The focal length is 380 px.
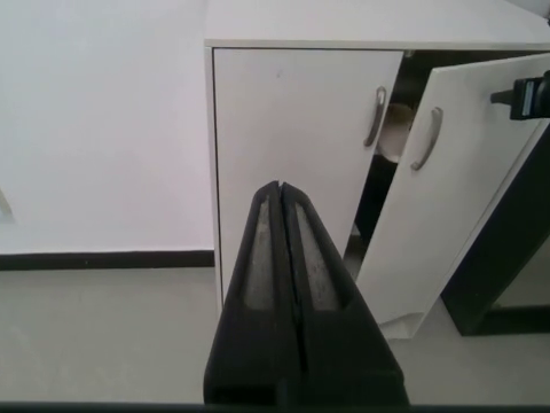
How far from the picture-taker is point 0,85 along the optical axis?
0.697 metres

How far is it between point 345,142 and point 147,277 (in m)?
0.754

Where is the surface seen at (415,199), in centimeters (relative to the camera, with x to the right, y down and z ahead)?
(23.9, -1.3, 66.0)

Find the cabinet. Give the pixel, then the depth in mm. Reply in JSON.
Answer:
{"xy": [297, 138], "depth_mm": 540}

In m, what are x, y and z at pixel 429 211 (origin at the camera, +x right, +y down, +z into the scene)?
(0.273, 0.009, 0.685)

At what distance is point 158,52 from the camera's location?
2.289ft

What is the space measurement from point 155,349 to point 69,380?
20.8 cm

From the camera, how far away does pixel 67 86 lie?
0.717 meters

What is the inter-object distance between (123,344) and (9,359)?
27.3cm

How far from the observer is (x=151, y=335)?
37.33 inches

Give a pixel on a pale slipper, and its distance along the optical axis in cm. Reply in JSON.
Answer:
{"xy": [397, 122], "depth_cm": 68.6}

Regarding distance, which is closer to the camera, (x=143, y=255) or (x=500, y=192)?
(x=500, y=192)

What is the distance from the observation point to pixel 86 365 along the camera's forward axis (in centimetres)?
88.0

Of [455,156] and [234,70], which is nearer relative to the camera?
[234,70]

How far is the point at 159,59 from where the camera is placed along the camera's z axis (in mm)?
706

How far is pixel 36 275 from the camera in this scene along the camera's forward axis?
3.377 feet

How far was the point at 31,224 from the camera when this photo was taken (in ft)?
3.068

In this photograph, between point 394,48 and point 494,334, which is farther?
point 494,334

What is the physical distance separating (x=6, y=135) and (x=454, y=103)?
859mm
